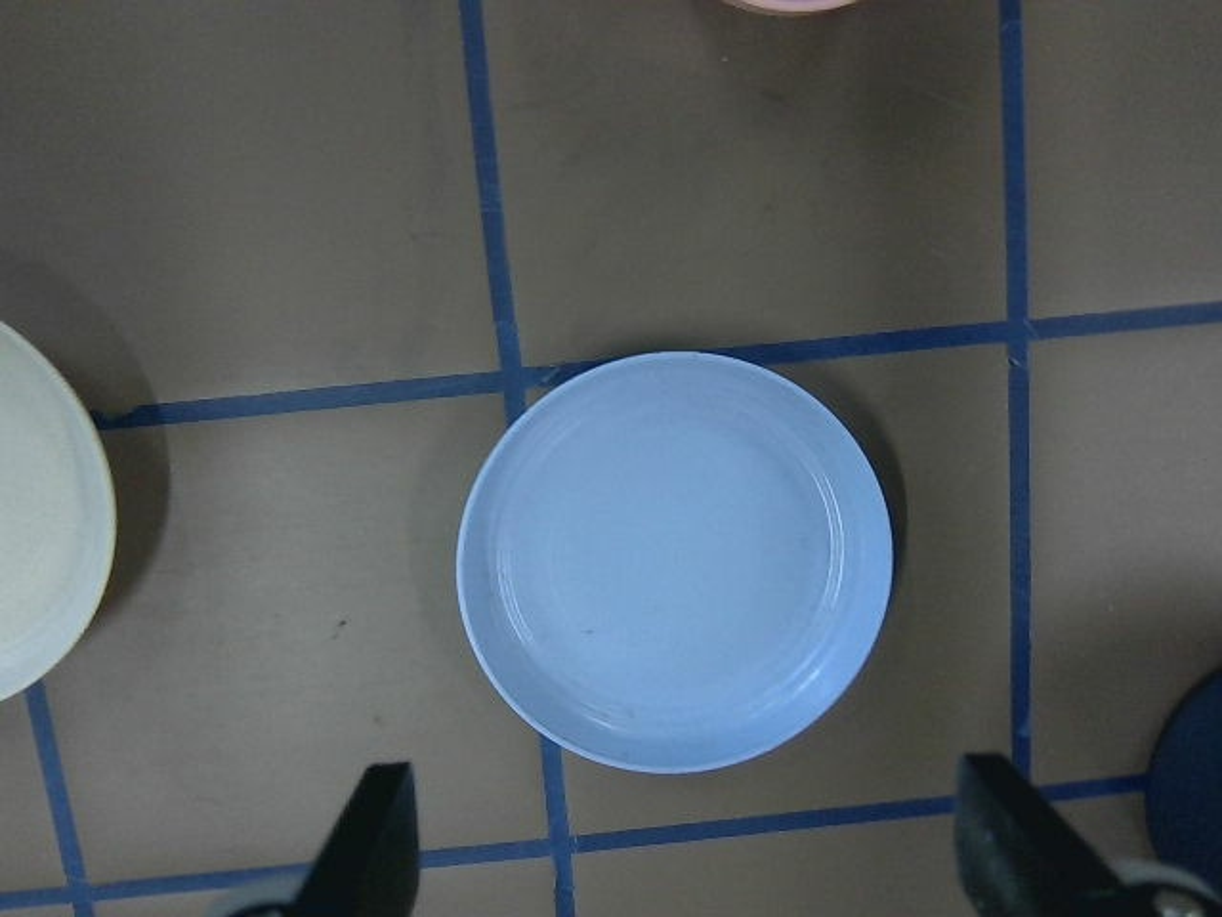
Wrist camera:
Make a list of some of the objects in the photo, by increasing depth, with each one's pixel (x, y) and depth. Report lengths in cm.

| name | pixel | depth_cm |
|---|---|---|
| white plate | [56, 486] | 40.9 |
| white plate | [671, 562] | 42.9 |

